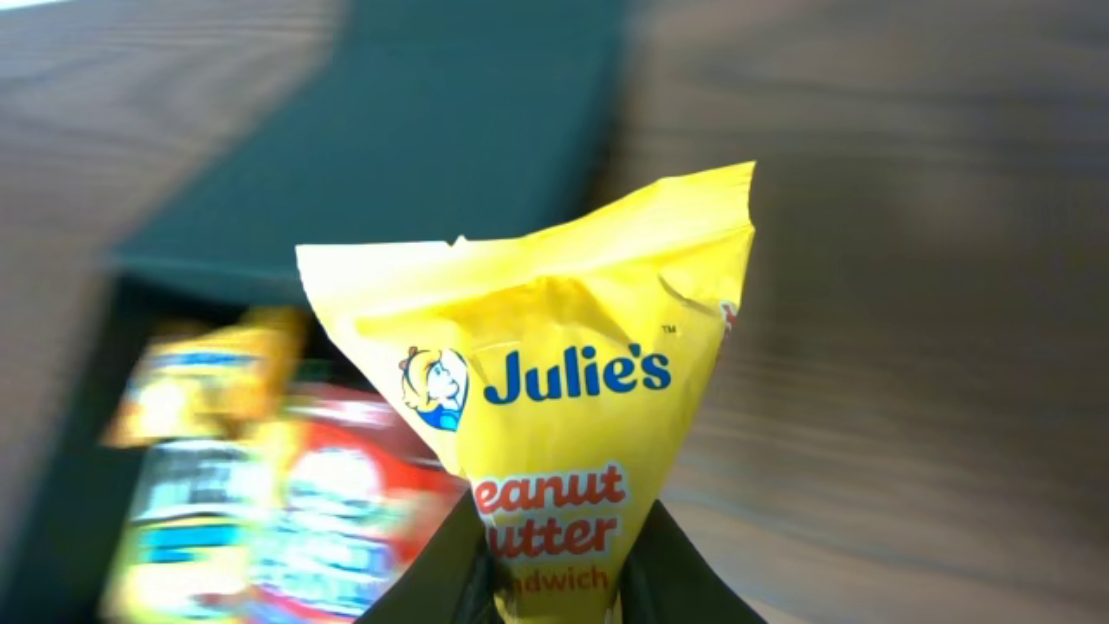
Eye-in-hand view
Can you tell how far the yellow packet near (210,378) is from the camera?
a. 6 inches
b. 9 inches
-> b. 9 inches
